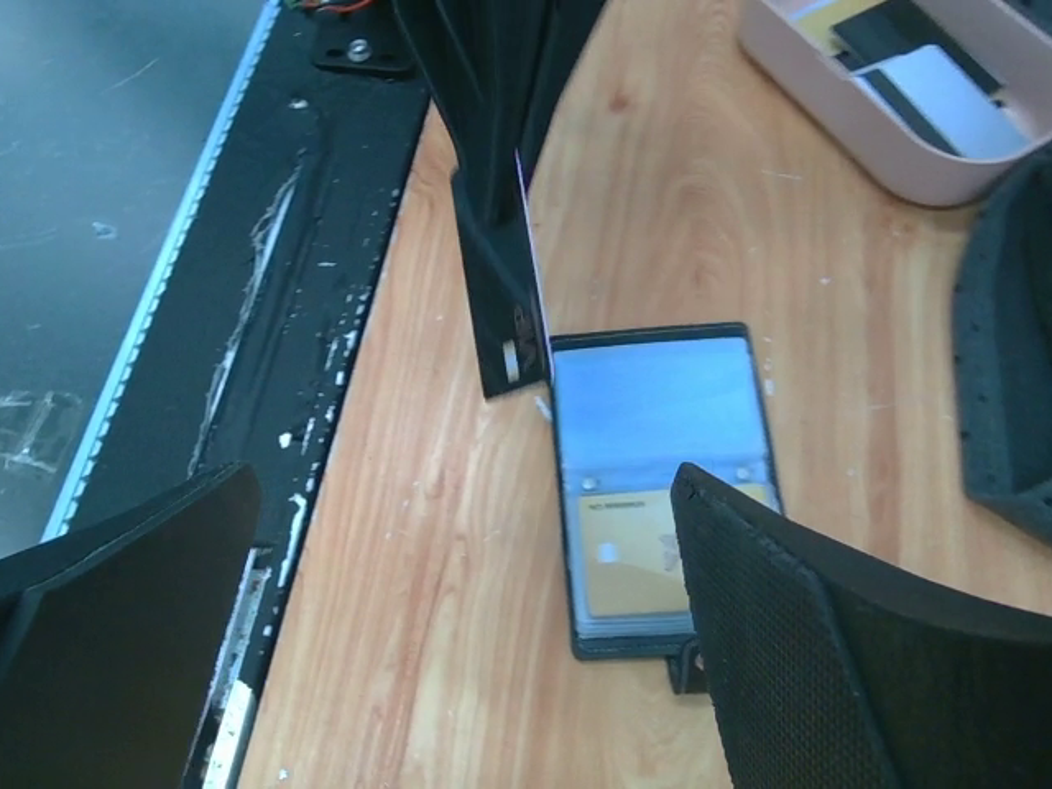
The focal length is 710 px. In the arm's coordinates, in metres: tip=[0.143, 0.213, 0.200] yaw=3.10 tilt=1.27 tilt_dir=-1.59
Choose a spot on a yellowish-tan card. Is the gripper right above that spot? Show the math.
Yellowish-tan card: at (627, 518)
Where the gripper would land: (492, 594)
Gap right in the image ≈ 0.061 m
Gap up in the image ≈ 0.031 m
Image right, in the arm's axes = (cos(yaw), sin(yaw)) = (cos(3.10), sin(3.10)) = (-0.999, 0.042)
Image up, in the arm's axes = (-sin(yaw), cos(yaw)) = (-0.042, -0.999)
Move = gap right · image right + gap up · image up = 0.061 · (-0.999, 0.042) + 0.031 · (-0.042, -0.999) = (-0.062, -0.028) m
Goal = tip + move = (0.143, 0.213) + (-0.062, -0.028) = (0.081, 0.185) m
Distance to move = √((-0.062)² + (-0.028)²) = 0.068 m
Lined up (within 0.02 m)? 0.068 ≥ 0.02, so no
